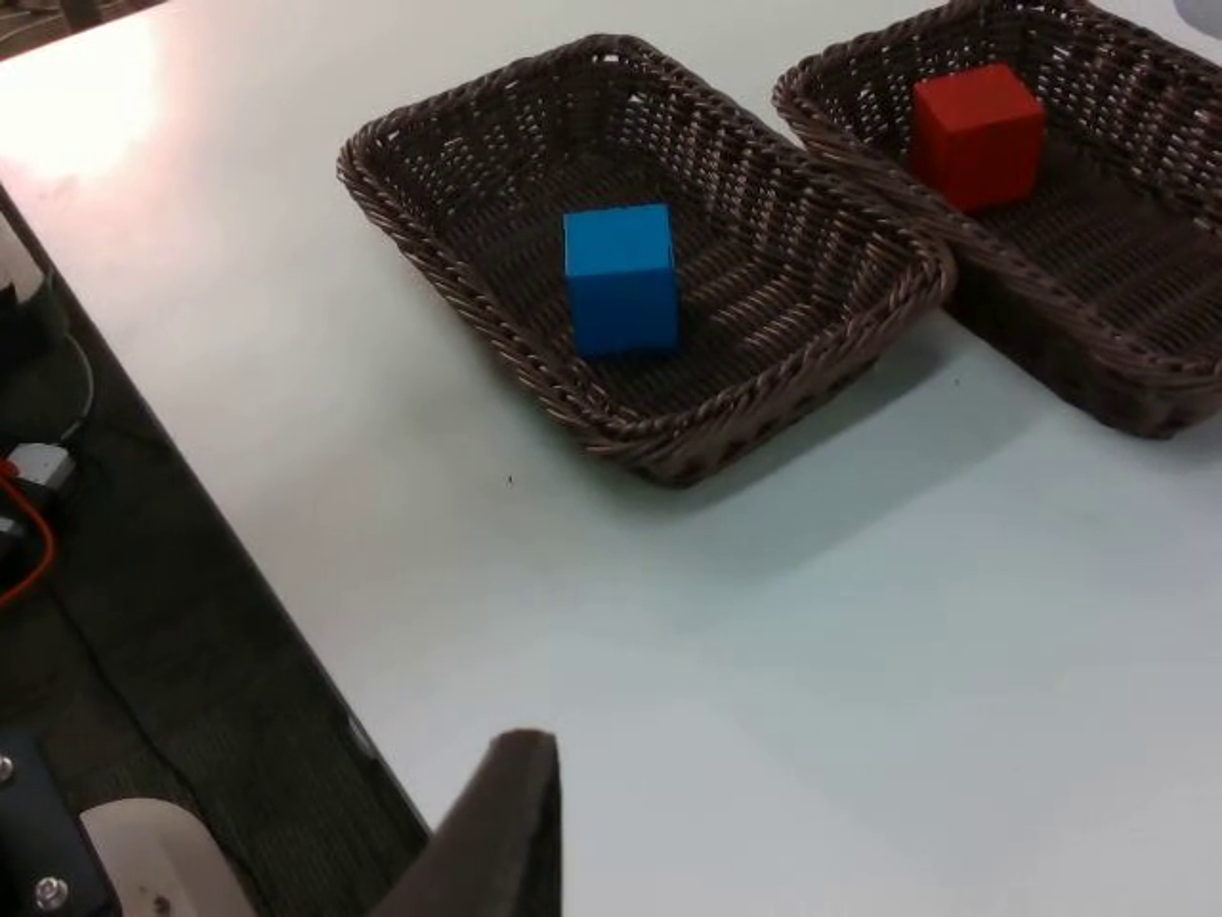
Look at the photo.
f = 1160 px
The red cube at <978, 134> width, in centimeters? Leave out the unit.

6.2

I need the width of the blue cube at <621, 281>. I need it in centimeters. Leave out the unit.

5.1

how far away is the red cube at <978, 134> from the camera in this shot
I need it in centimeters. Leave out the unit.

57.1

